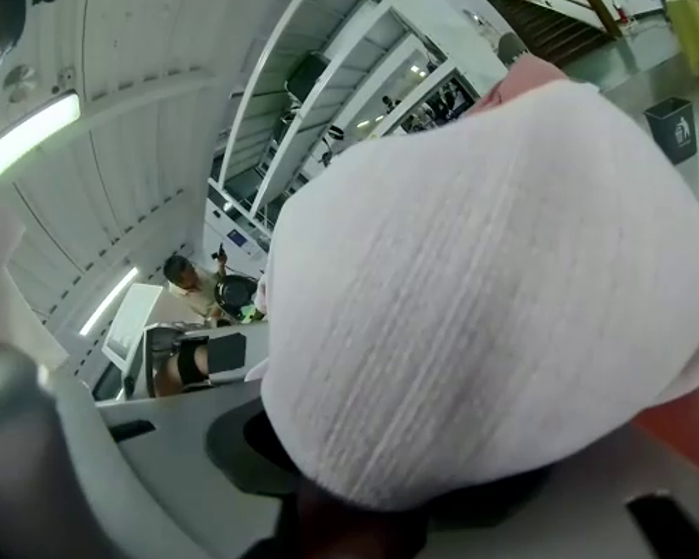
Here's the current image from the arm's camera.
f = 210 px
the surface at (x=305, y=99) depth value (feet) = 3
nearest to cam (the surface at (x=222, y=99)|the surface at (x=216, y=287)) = surface at (x=216, y=287)
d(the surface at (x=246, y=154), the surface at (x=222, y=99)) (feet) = 3
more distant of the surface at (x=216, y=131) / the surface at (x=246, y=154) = surface at (x=216, y=131)
